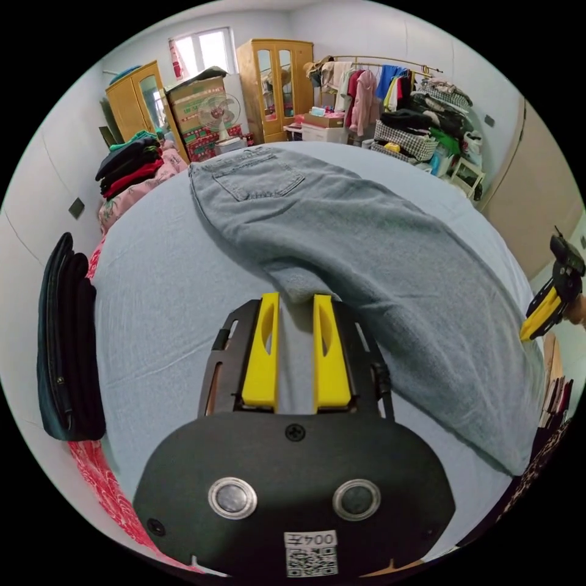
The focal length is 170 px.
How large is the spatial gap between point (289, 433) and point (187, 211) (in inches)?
16.55

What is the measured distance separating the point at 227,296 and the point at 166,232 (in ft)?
0.760

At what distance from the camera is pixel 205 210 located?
0.269 meters

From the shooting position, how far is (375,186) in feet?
0.945

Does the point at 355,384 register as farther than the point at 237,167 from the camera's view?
No

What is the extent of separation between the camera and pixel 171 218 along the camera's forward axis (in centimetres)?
29.6

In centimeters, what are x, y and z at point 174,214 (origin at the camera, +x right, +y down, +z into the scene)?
(-27.2, -19.1, 30.4)

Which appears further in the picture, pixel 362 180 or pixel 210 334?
pixel 362 180

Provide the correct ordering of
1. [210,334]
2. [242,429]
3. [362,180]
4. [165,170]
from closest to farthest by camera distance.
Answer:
[242,429]
[210,334]
[362,180]
[165,170]

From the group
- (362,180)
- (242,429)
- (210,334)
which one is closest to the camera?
(242,429)

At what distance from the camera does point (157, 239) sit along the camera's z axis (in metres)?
0.266

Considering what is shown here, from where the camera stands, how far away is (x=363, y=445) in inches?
1.61

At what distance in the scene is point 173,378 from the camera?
0.519 ft

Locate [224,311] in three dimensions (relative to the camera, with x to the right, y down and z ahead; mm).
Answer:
(-88, 15, 202)

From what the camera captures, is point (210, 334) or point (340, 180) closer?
point (210, 334)

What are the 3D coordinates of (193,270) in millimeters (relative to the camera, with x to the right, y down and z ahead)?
(-153, -44, 231)

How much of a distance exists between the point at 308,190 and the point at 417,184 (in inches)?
14.08

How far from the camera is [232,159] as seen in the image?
0.352 m

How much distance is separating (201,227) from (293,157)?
11.99 inches

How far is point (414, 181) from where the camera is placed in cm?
36.0

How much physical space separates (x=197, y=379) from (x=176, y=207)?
38.4 centimetres

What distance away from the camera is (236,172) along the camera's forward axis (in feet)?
1.091

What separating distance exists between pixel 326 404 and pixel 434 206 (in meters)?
0.503
